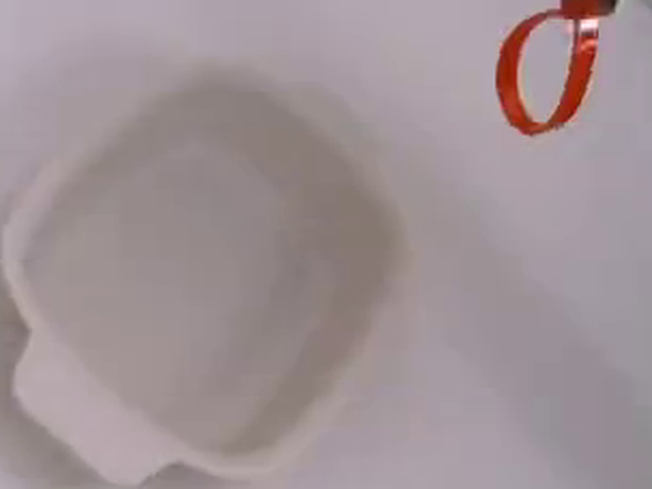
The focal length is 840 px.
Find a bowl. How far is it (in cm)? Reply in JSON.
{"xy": [202, 273], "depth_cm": 37.9}
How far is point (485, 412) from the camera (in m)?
0.43
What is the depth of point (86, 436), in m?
0.28
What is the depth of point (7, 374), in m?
0.32
